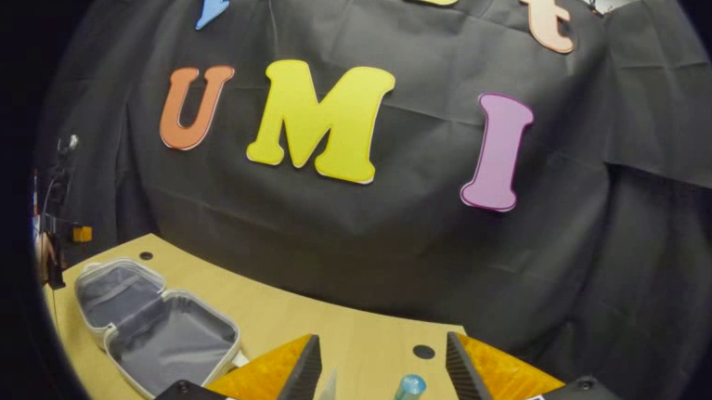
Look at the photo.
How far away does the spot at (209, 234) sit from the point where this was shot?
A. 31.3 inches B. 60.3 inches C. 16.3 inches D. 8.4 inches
A.

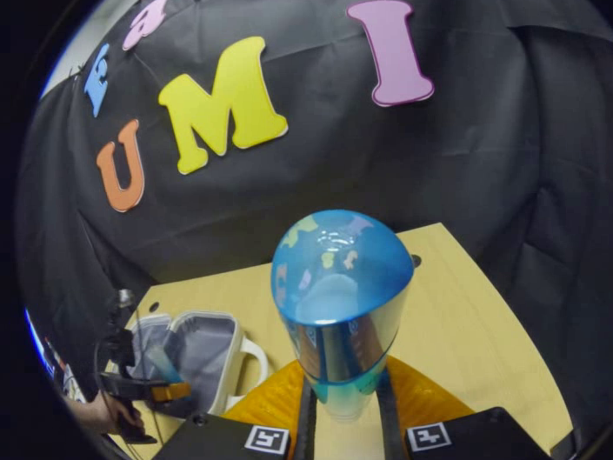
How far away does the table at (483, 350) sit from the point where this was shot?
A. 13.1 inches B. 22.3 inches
A.

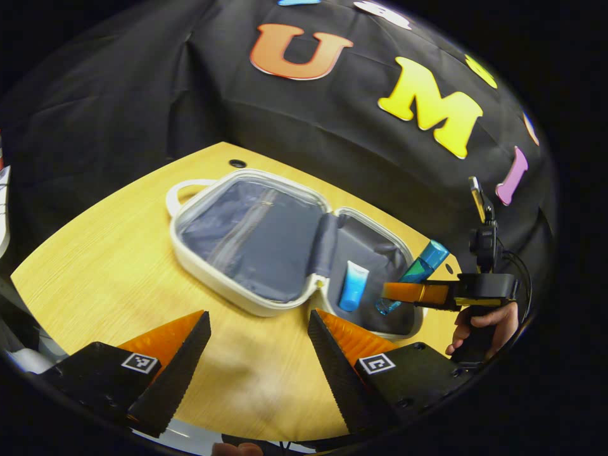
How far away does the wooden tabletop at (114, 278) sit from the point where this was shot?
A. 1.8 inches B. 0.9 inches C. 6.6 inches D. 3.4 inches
C.

